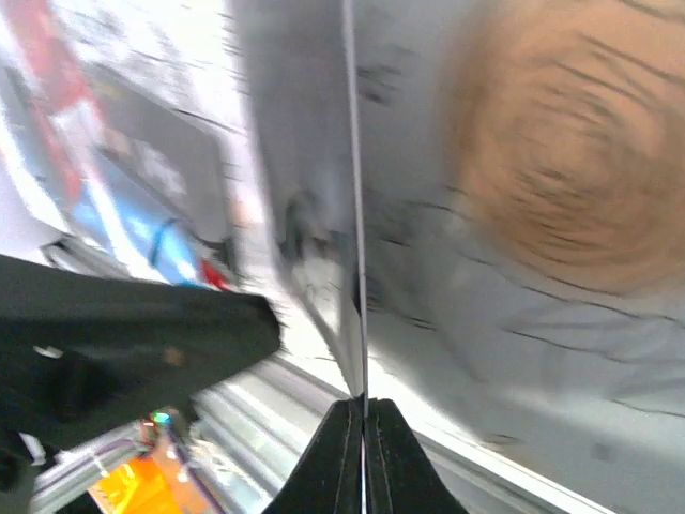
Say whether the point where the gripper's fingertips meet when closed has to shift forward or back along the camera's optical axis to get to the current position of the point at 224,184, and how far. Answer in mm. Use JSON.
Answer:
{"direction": "forward", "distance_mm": 33}

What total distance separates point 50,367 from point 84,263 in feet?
1.108

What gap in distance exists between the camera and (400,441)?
0.232 feet

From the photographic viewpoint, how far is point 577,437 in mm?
71

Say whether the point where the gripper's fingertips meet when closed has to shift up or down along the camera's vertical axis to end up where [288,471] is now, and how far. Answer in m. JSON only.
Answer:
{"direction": "down", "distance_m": 0.058}

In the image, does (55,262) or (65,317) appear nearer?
(65,317)

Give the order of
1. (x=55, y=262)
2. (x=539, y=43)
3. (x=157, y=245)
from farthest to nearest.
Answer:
1. (x=55, y=262)
2. (x=157, y=245)
3. (x=539, y=43)

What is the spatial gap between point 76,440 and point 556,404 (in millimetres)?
104

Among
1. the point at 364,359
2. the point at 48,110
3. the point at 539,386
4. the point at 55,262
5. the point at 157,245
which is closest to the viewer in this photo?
the point at 539,386

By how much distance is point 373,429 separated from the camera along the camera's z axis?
7.9 centimetres

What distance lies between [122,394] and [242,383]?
9.7 centimetres

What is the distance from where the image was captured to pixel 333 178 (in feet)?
0.295

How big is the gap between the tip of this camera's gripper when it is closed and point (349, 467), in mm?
28

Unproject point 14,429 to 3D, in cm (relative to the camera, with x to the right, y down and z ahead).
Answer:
(-7.2, 3.8, 10.2)

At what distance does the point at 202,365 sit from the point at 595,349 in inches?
2.80

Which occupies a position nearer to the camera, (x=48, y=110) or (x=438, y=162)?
(x=438, y=162)

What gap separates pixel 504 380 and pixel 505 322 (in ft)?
0.041

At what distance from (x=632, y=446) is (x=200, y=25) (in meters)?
0.114

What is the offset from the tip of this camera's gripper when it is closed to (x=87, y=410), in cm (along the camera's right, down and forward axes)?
(-6.1, -0.1, 0.7)

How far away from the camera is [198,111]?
121 millimetres

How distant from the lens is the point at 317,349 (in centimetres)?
12.8

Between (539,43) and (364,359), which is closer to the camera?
(539,43)

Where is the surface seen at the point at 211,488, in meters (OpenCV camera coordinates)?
(-0.097, 0.171, 0.340)

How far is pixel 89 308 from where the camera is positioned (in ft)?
0.263

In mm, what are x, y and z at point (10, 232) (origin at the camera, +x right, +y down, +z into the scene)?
(-386, -28, 544)

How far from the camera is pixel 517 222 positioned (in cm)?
6.3

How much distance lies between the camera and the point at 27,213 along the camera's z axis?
54.9 centimetres
